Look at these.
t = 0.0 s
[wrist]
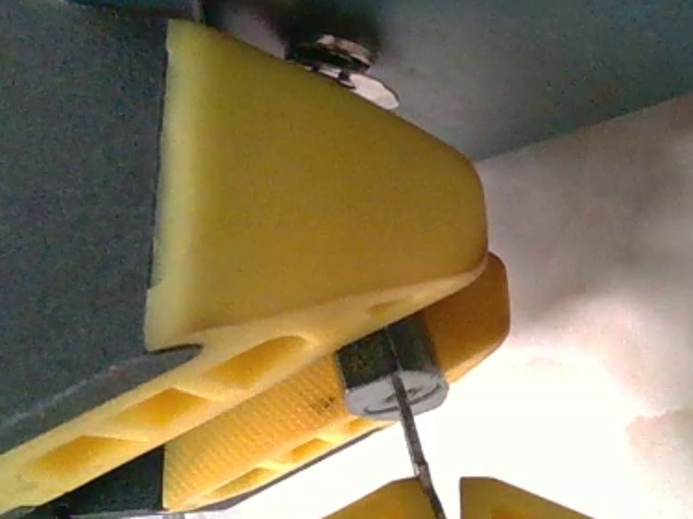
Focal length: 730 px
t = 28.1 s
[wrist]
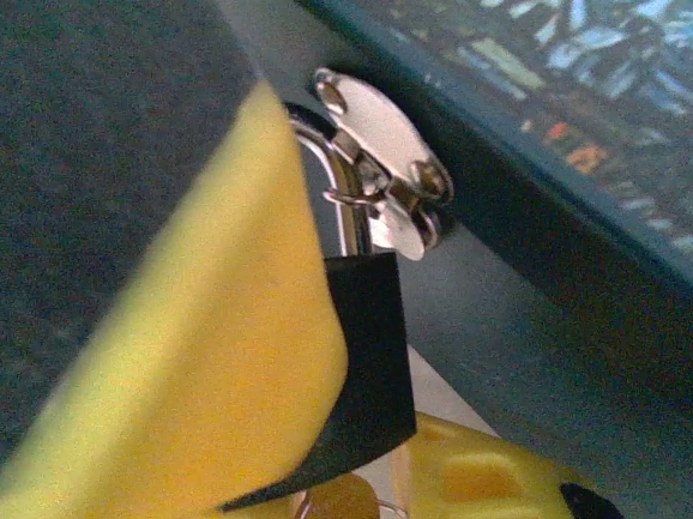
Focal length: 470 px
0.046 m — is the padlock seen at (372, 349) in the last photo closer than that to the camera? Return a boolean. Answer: false
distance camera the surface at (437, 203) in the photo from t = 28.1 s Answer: From the lens, the surface at (437, 203) in the photo from t = 28.1 s is about 0.069 m away.
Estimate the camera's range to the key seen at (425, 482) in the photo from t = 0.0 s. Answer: Relative to the camera, the key seen at (425, 482) in the photo from t = 0.0 s sits at a depth of 0.088 m.
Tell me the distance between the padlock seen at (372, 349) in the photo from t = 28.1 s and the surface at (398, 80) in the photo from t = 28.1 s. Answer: In the real scene, the padlock seen at (372, 349) in the photo from t = 28.1 s and the surface at (398, 80) in the photo from t = 28.1 s are separated by 0.036 m, point to point.
